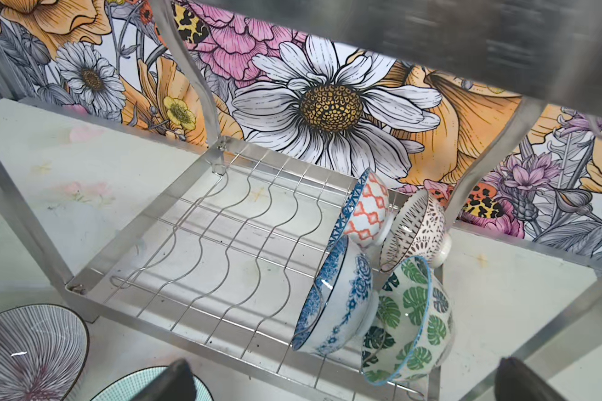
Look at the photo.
<question>if the hand moves 30 centimetres straight ahead, does it still fall short of the blue-patterned bowl located at (337, 308)
A: No
B: Yes</question>
<answer>A</answer>
<question>Side offset from my fingertips to the blue-patterned bowl located at (337, 308)? (Unit: cm)</question>
<answer>0.4 centimetres left</answer>
